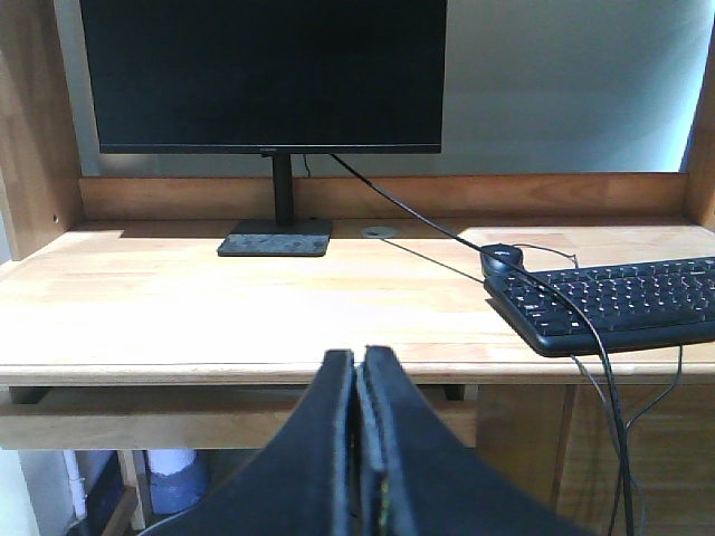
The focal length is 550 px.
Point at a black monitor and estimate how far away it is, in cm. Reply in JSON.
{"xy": [263, 73], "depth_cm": 83.0}
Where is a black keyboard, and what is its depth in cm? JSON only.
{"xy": [609, 303], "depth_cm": 63.9}
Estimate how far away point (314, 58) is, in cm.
82.2
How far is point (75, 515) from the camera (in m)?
1.166
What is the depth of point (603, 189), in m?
1.046
